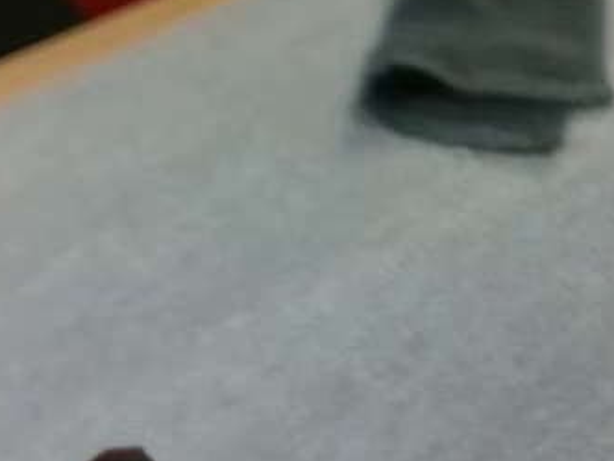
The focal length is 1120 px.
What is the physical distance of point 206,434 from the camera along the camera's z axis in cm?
48.9

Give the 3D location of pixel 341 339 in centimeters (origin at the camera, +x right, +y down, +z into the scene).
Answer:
(1.5, 4.9, 51.0)

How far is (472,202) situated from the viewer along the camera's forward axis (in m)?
0.549

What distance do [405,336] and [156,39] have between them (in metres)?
0.238

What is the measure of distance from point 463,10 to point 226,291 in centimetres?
21.0

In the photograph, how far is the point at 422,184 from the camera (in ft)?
1.831

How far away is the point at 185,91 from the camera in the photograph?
609 millimetres

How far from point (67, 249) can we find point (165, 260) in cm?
4.8

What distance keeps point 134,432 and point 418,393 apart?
12.2 centimetres

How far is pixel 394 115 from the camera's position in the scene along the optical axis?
587 millimetres

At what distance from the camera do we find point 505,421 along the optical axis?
1.573 ft

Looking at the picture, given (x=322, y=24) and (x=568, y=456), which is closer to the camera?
(x=568, y=456)

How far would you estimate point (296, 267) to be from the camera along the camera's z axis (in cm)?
53.6

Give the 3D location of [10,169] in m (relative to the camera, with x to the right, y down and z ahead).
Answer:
(-0.148, -0.031, 0.585)

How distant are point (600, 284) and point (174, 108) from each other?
0.240m

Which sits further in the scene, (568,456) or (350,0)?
(350,0)

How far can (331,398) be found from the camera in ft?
1.619

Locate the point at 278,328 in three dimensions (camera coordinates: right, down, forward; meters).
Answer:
(-0.013, 0.044, 0.517)

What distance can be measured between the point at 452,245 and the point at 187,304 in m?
0.126

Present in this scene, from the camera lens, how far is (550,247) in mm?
529
